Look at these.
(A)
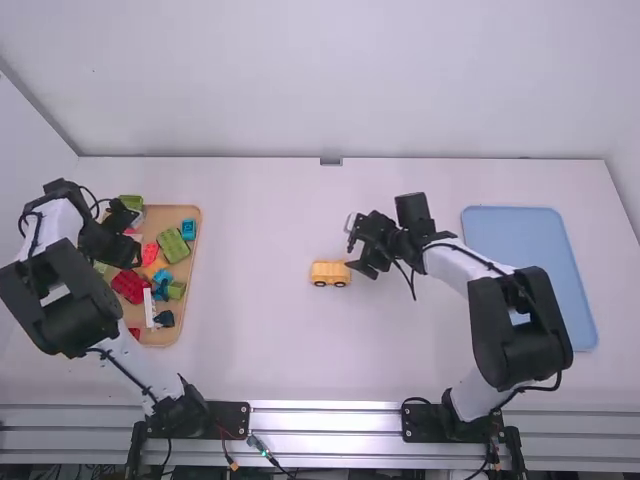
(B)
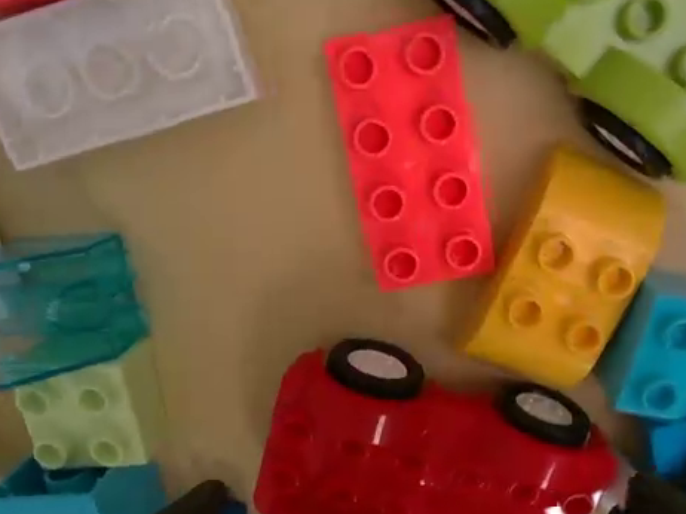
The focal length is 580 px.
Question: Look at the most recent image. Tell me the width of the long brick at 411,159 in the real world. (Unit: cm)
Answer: about 3.3 centimetres

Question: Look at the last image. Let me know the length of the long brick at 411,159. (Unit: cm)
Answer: about 6.2 centimetres

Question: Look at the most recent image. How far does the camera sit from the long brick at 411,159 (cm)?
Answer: about 14.4 centimetres

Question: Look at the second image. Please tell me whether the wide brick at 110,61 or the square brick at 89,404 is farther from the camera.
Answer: the square brick

